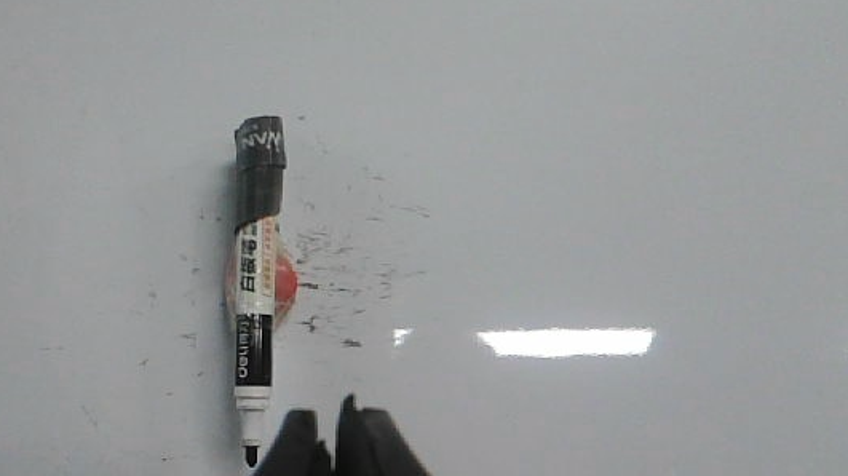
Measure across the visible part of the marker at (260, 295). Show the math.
Physical size ~ 13.0 cm
Endpoints: (260, 117), (260, 444)
Apparent size = 444 - 117 = 327 px
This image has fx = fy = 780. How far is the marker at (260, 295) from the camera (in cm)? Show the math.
Distance from the camera = focal length * physical size / apparent size = 780 * 13.0 / 327 = 31.0 cm
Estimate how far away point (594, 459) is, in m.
0.328
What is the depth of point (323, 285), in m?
0.337
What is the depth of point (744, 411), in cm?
32.9
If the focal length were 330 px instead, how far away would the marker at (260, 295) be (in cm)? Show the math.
Distance from the camera = focal length * physical size / apparent size = 330 * 13.0 / 327 = 13.1 cm
